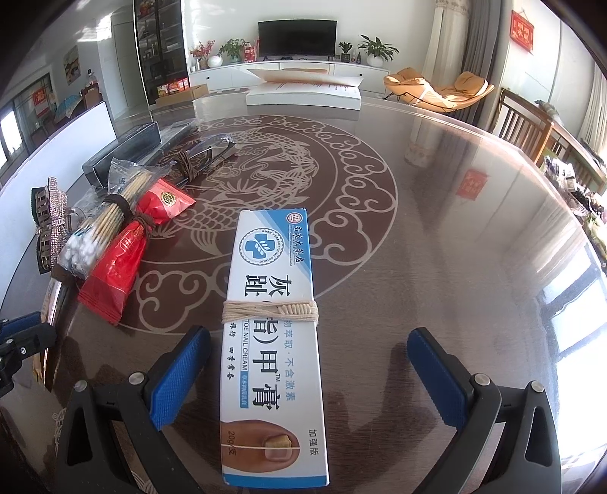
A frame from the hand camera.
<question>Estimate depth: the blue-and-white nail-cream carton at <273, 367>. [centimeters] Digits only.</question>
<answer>8.4</answer>
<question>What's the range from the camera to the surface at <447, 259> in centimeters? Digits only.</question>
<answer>14.6</answer>
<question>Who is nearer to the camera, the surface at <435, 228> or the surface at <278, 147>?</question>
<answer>surface at <435, 228></answer>
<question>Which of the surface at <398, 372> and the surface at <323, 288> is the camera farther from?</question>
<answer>surface at <323, 288></answer>
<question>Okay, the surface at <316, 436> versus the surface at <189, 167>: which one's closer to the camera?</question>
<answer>surface at <316, 436></answer>
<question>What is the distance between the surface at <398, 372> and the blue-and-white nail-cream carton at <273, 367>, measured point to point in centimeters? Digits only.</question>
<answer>6.4</answer>
